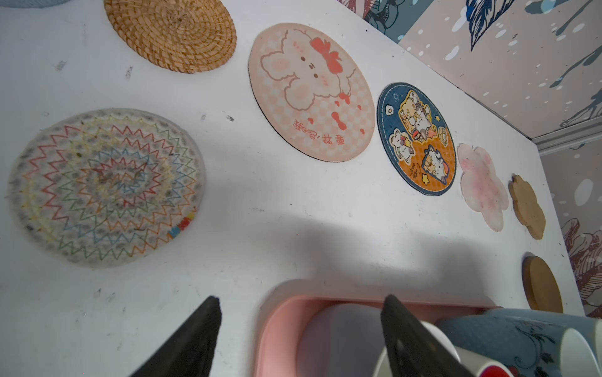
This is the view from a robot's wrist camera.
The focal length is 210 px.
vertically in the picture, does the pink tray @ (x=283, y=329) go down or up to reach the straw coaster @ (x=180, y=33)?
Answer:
Up
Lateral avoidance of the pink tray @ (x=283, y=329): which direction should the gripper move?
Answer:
Right
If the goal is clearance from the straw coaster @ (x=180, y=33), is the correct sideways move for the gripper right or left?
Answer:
Right
